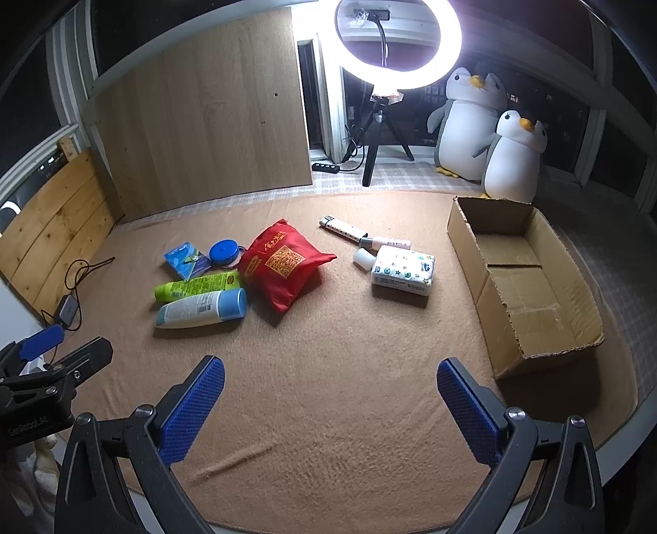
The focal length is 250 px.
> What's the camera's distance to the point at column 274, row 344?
0.284 metres
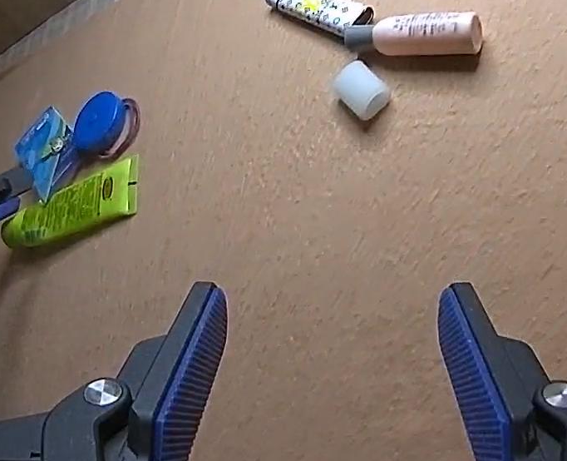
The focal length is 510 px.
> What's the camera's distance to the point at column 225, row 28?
0.341 metres
